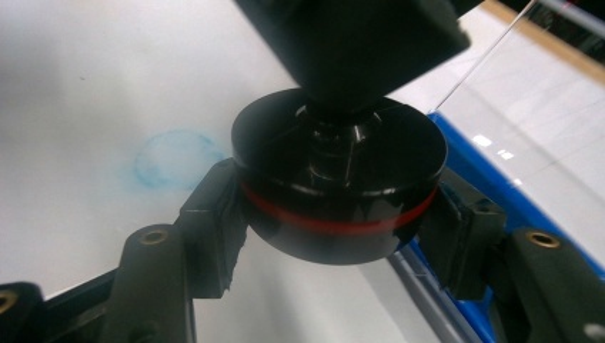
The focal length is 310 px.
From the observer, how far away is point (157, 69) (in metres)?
0.222

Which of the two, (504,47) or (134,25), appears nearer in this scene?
(134,25)

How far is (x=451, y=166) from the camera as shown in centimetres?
18.7

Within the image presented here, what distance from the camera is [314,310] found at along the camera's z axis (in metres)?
0.138

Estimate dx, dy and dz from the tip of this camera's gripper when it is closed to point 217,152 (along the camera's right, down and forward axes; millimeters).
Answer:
(-59, -20, 72)

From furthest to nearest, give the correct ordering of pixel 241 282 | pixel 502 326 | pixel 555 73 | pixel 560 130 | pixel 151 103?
pixel 555 73
pixel 560 130
pixel 151 103
pixel 241 282
pixel 502 326

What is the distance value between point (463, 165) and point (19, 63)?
0.294 metres

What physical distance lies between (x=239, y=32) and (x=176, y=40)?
5.3 cm

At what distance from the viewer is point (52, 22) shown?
23.5cm

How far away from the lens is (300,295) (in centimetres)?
14.1

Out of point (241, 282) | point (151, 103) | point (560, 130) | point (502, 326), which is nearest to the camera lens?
point (502, 326)

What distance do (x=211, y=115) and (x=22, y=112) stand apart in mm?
108

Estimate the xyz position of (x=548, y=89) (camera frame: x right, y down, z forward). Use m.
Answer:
(0.229, -0.077, 0.284)

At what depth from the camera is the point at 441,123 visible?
20.4 centimetres

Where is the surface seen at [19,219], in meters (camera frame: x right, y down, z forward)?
(-0.132, 0.022, 0.144)

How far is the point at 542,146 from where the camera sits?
0.764ft

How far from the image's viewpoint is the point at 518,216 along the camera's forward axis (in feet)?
0.550

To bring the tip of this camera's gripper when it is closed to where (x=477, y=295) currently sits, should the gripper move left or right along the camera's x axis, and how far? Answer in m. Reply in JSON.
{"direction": "right", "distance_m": 0.034}

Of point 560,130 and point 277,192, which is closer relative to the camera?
point 277,192

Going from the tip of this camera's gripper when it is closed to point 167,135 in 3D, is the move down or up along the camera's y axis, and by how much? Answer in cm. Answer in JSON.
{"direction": "up", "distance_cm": 3.1}

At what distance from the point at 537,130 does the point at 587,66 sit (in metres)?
0.212

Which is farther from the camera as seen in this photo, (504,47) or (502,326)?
(504,47)

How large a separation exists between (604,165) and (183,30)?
13.49 inches

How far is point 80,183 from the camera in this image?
0.522 ft

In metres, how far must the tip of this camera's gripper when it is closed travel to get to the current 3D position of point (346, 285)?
0.058

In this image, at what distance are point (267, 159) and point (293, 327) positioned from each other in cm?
9.2

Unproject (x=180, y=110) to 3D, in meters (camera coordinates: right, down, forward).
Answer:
(-0.078, -0.040, 0.200)
